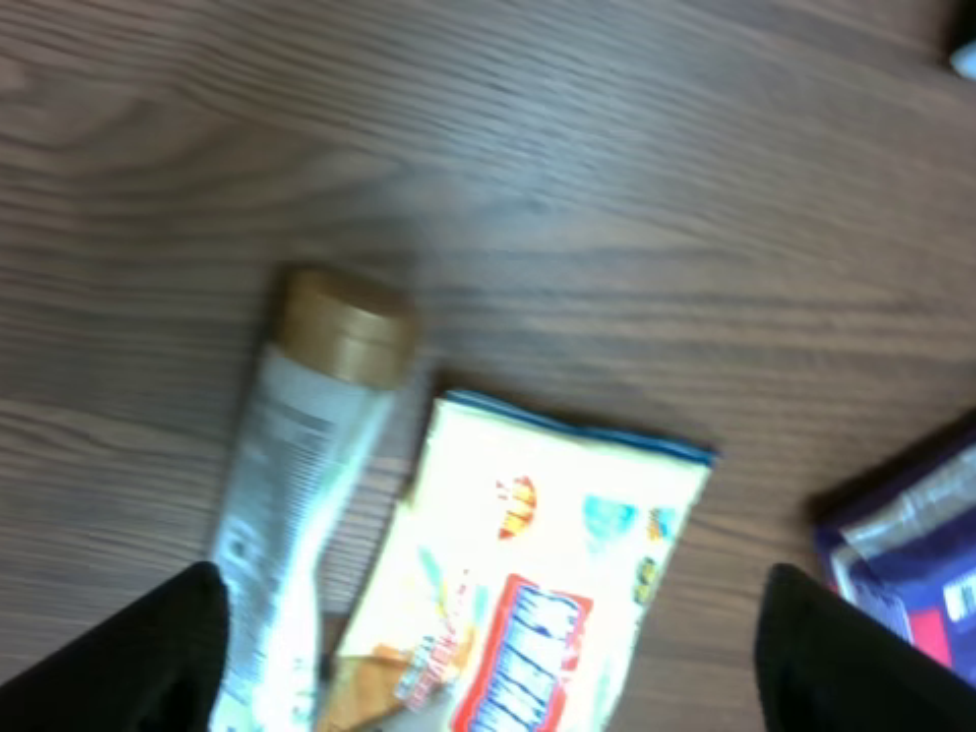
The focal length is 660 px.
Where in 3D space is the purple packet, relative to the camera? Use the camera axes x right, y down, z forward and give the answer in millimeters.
[201, 80, 276]

